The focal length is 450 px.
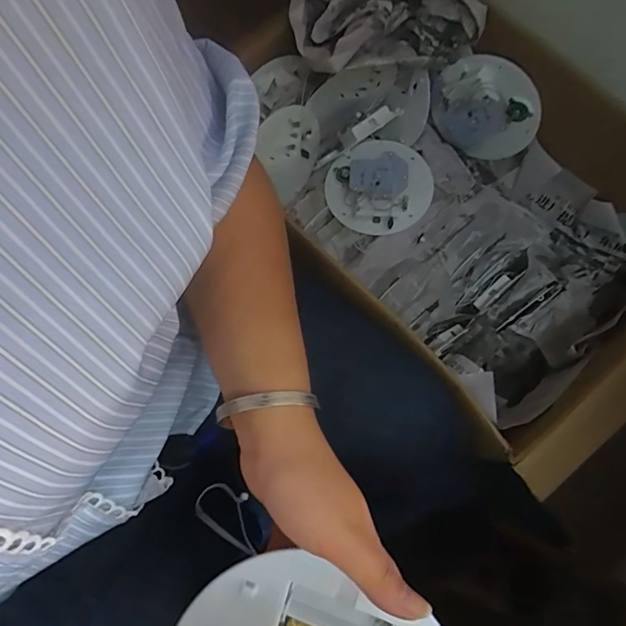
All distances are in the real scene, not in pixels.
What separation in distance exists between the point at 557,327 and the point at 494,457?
245mm

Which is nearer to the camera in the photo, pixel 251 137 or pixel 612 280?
pixel 251 137

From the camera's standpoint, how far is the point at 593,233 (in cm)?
59.6

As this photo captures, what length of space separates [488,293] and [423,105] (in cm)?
27.4

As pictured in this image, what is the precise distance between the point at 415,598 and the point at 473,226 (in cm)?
53.3

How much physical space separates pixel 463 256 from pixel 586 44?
284 millimetres

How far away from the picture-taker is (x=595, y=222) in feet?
1.915

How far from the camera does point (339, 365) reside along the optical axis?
0.407m

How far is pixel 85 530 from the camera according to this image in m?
0.254

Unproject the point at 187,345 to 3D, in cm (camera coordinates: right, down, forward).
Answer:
(-8.6, 2.2, 31.2)

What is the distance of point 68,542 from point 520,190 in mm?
652

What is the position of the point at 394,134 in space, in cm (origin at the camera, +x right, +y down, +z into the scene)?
(12.0, -26.4, 67.2)

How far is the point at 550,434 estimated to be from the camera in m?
0.402

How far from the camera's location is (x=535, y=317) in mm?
597

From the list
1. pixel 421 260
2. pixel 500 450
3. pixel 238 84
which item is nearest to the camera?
pixel 238 84

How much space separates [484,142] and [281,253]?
0.489 m

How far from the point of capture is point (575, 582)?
1.997 ft

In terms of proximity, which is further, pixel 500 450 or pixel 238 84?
pixel 500 450

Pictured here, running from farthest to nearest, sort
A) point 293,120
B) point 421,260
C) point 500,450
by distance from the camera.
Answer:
point 421,260 → point 293,120 → point 500,450

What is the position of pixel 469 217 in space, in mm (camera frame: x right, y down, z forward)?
(224, -136, 650)

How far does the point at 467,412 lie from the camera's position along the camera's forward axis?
41.1 centimetres

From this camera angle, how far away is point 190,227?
1.105ft
